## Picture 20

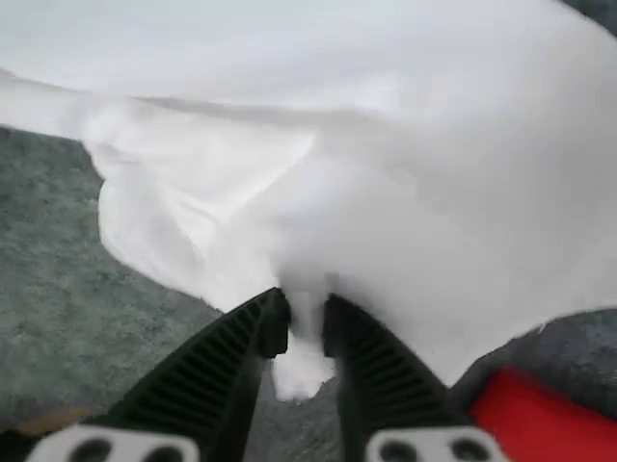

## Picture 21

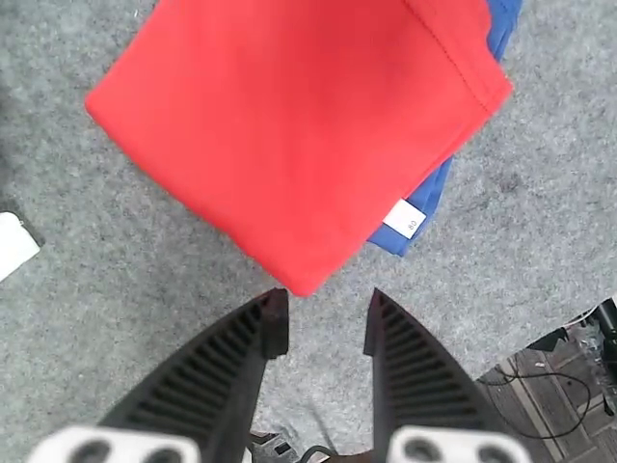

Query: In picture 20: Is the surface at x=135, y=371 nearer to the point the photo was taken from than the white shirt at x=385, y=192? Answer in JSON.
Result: {"value": false}
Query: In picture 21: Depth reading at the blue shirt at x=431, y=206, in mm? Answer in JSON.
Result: {"value_mm": 224}
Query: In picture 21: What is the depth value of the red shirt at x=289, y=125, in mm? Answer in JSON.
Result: {"value_mm": 207}
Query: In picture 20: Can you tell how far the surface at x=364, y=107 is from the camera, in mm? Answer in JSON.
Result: {"value_mm": 143}
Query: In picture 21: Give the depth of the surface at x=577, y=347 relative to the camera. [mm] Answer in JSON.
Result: {"value_mm": 1189}
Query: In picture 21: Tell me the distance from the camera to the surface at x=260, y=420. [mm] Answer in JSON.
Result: {"value_mm": 282}
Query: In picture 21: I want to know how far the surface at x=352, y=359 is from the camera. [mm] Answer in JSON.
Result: {"value_mm": 275}
